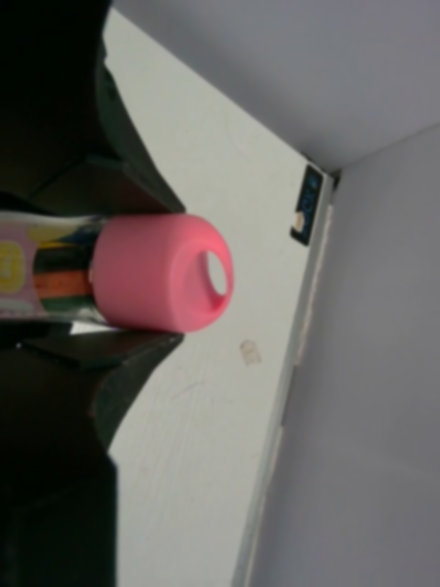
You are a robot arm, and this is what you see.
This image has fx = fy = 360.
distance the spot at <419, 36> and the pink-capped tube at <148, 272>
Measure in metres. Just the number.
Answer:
0.386
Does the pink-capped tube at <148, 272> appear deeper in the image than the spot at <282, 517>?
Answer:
No.
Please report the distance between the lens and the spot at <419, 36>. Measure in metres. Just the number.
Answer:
0.337
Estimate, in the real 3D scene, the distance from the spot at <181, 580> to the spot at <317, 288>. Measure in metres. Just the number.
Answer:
0.354
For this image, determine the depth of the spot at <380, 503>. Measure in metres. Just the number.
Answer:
0.314
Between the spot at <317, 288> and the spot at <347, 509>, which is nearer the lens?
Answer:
spot at <347, 509>
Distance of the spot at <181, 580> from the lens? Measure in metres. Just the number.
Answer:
0.335
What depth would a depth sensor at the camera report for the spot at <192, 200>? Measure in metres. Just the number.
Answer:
0.384
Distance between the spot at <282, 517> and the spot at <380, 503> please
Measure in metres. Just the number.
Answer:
0.122
